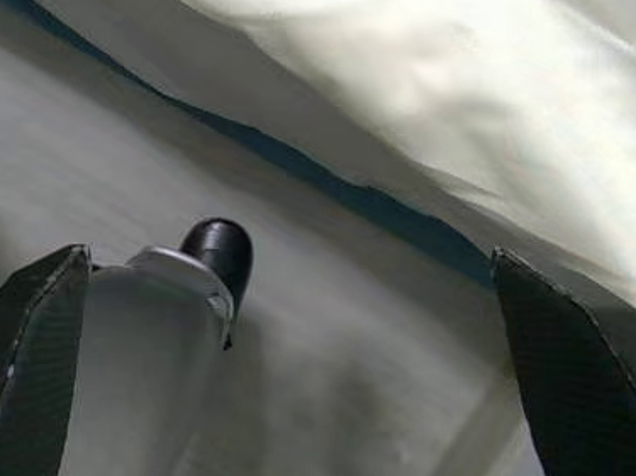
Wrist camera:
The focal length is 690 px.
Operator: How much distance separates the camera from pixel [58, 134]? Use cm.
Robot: 60.1 cm
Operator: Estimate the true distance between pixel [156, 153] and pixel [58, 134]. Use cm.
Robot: 9.1 cm
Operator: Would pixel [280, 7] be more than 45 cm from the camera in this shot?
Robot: No
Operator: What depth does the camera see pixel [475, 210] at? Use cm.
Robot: 26.8 cm
